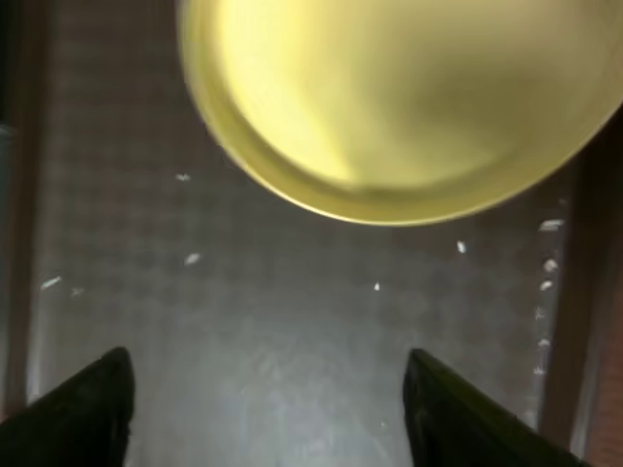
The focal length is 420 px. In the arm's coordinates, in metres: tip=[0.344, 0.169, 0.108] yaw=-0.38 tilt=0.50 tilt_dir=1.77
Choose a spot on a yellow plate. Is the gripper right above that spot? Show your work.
Yellow plate: at (395, 108)
Spot straight below the gripper: (331, 300)
Gap right in the image ≈ 0.028 m
Gap up in the image ≈ 0.089 m
Image right, in the arm's axes = (cos(yaw), sin(yaw)) = (cos(-0.38), sin(-0.38)) = (0.929, -0.371)
Image up, in the arm's axes = (-sin(yaw), cos(yaw)) = (0.371, 0.929)
Move = gap right × image right + gap up × image up = 0.028 × (0.929, -0.371) + 0.089 × (0.371, 0.929) = (0.059, 0.072) m
Goal = tip + move = (0.344, 0.169) + (0.059, 0.072) = (0.403, 0.241) m
Length of the move = √(0.059² + 0.072²) = 0.093 m
Lined up (within 0.02 m)? 0.093 ≥ 0.02, so no
